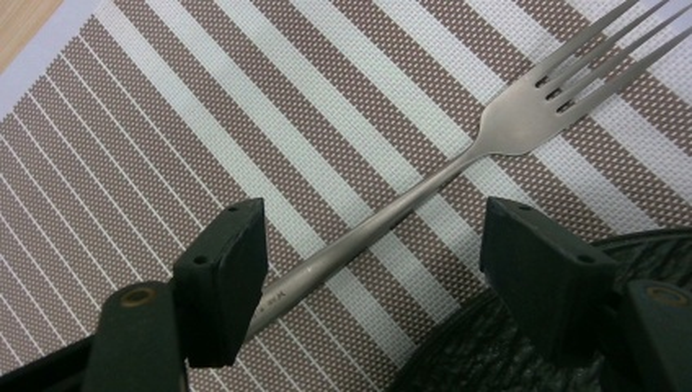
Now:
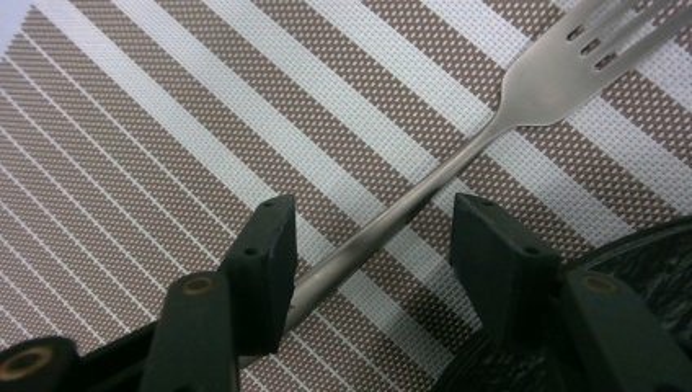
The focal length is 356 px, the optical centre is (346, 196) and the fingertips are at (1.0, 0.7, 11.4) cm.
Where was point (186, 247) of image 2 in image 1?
[167, 243]
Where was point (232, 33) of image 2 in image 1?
[253, 48]
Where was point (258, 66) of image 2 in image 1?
[273, 79]
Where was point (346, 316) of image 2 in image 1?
[330, 308]
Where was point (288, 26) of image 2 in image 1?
[301, 47]
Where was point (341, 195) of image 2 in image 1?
[337, 199]
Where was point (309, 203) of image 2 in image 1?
[308, 204]
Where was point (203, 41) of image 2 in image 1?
[228, 52]
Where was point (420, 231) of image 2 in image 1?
[403, 237]
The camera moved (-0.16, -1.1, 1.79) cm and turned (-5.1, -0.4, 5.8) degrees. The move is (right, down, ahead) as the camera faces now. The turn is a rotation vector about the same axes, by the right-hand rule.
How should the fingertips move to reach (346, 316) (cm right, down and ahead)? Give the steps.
Match in image 1: (330, 308)
Lens distortion: small
Corrected for the turn = (330, 308) rotated by (5.1, 0.4, -5.8) degrees = (342, 275)
Shift in y = 275 - 316 = -41 px
Pixels from centre = 275 - 196 = 79 px
Depth = (focal length × move down - pixels from centre × move ahead) / shift = (356 × (-1.1) - 79 × 1.79) / (-41) = (-391.6 - 141.41) / (-41) = -533.01 / (-41) = 13.0 cm
Right of the camera = (x - centre x) × depth / focal length = (346 - 346) × 13.0 / 356 = 0.0 cm
Down from the camera = (y - centre y) × depth / focal length = (316 - 196) × 13.0 / 356 = 4.4 cm
From the fingertips = (right, down, depth) - fingertips = (0.0, 4.4, 13.0) - (1.0, 0.7, 11.4) = (-1.0, 3.7, 1.6) cm
Between the fingers? no
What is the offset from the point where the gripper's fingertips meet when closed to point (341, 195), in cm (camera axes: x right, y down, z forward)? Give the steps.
Match in image 1: (337, 199)
Lens distortion: small
Corrected for the turn = (337, 199) rotated by (5.1, 0.4, -5.8) degrees = (338, 168)
Shift in y = 168 - 195 = -27 px
Pixels from centre = 168 - 196 = -28 px
Depth = (focal length × move down - pixels from centre × move ahead) / shift = (356 × (-1.1) - (-28) × 1.79) / (-27) = (-391.6 - (-50.12)) / (-27) = -341.48 / (-27) = 12.6 cm
Right of the camera = (x - centre x) × depth / focal length = (341 - 346) × 12.6 / 356 = -0.2 cm
Down from the camera = (y - centre y) × depth / focal length = (195 - 196) × 12.6 / 356 = 0.0 cm
From the fingertips = (right, down, depth) - fingertips = (-0.2, 0.0, 12.6) - (1.0, 0.7, 11.4) = (-1.2, -0.7, 1.2) cm
Between the fingers? no
